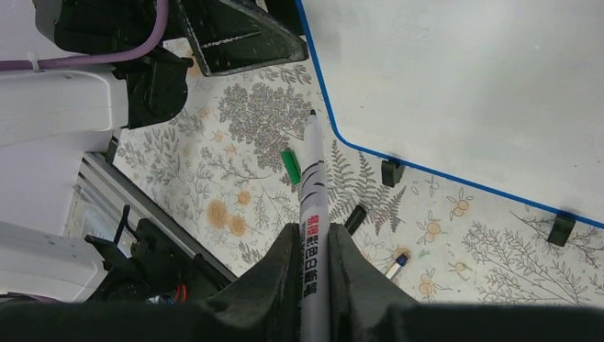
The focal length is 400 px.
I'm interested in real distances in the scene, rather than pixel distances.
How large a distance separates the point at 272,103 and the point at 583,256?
14.09 inches

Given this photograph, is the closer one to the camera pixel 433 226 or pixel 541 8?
pixel 541 8

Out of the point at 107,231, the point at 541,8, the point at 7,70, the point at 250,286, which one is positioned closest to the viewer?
the point at 250,286

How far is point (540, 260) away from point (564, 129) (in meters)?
0.14

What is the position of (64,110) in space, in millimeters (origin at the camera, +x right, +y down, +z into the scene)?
(-195, -50, 333)

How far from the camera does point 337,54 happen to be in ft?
1.09

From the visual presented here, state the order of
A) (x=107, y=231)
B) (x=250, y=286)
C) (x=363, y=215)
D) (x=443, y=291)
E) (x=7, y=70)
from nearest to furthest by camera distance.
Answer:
(x=250, y=286), (x=7, y=70), (x=443, y=291), (x=363, y=215), (x=107, y=231)

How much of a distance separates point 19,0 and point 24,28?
3.9cm

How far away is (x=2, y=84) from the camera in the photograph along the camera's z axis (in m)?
0.30

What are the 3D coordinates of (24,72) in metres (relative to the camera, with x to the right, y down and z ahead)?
(-0.216, -0.076, 0.317)

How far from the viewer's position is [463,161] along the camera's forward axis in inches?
13.11

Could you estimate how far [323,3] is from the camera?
30.0 cm

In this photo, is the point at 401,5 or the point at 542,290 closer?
the point at 401,5

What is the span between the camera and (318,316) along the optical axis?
101 millimetres

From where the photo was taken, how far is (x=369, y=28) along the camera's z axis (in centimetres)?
29.0

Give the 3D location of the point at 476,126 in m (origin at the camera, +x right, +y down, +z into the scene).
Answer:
(0.131, -0.034, 0.293)

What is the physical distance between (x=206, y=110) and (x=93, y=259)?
0.24m

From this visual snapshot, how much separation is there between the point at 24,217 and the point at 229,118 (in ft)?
1.55

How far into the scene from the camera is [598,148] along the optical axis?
0.797 feet

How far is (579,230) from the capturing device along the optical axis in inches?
12.33

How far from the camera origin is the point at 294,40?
269 mm
